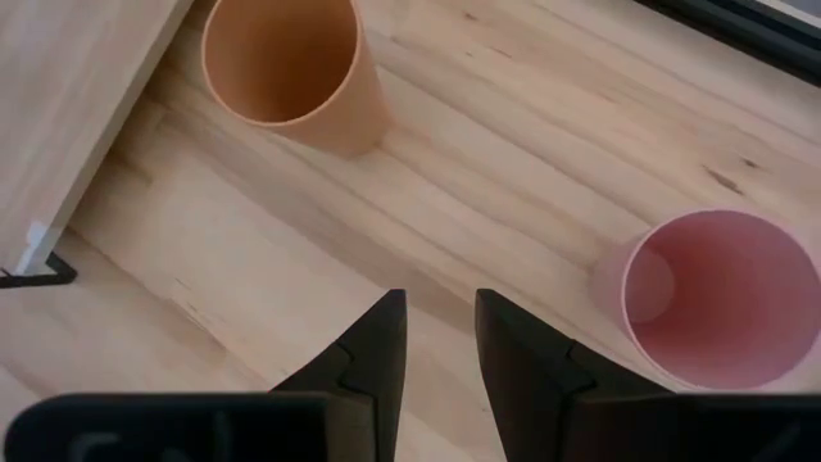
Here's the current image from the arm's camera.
Q: Which of the pink cup @ column 719, row 295 or the orange cup @ column 285, row 71 leaves more empty space between itself and the bottom of the image?
A: The orange cup
Q: Looking at this photo's reflection in a mirror, which side of the picture is the pink cup @ column 719, row 295 on, right or left?
A: Left
Q: Of the orange cup @ column 285, row 71 or the pink cup @ column 719, row 295, which one would someone be wrong to call the one on the left in this photo?
A: The pink cup
Q: From the wrist camera's view, if the gripper slides left, is it moving away from or toward the orange cup @ column 285, row 71?
A: Toward
